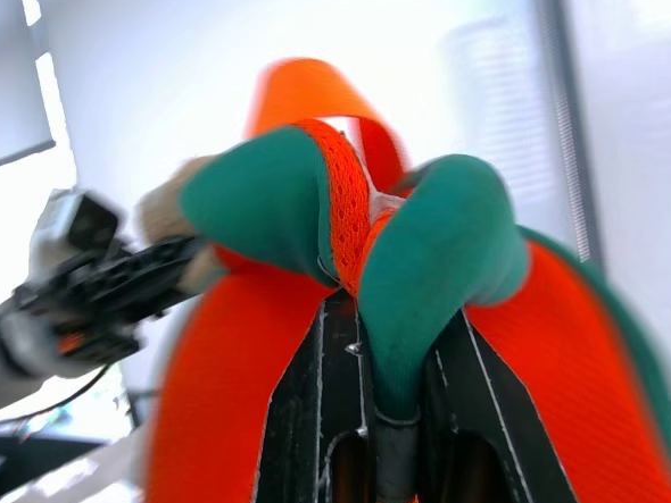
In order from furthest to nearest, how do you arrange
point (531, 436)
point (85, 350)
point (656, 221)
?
point (656, 221) > point (85, 350) > point (531, 436)

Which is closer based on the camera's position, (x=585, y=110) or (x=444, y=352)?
(x=444, y=352)

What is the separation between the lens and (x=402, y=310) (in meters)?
0.068

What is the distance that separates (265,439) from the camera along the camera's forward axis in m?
0.060

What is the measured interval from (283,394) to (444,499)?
27mm

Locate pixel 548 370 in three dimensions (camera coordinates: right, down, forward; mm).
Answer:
(47, 26, 98)

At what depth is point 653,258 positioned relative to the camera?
27.21 inches

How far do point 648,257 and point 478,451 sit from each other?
78.9 cm

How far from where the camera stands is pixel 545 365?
0.098 metres

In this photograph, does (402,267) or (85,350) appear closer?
(402,267)

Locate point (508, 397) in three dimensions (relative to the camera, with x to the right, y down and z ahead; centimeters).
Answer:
(2.5, 2.1, 6.3)

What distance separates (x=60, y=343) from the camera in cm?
24.5

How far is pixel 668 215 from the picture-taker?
0.667m

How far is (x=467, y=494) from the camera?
6.2 centimetres

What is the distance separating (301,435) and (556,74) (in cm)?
80.2

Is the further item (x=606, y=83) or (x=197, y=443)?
(x=606, y=83)

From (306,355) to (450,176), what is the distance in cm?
3.8

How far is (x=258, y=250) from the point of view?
4.06 inches

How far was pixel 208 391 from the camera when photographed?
0.108 meters

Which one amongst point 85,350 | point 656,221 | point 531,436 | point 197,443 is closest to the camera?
point 531,436

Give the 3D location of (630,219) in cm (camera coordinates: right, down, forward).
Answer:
(46.1, -5.0, 69.5)

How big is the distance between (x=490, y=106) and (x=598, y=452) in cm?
75.5

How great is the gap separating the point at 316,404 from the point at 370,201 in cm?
4.0
